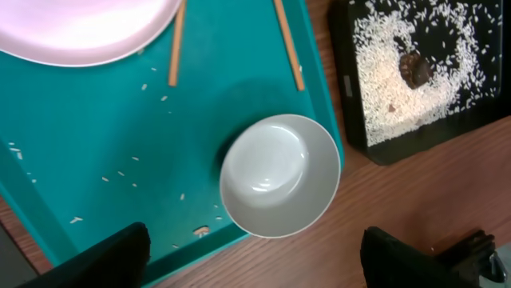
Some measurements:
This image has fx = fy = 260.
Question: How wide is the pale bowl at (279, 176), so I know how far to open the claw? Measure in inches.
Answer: 4.7 inches

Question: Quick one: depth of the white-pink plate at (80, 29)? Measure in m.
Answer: 0.207 meters

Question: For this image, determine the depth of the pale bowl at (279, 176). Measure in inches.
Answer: 11.4 inches

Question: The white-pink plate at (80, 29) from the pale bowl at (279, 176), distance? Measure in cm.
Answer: 22.6 centimeters

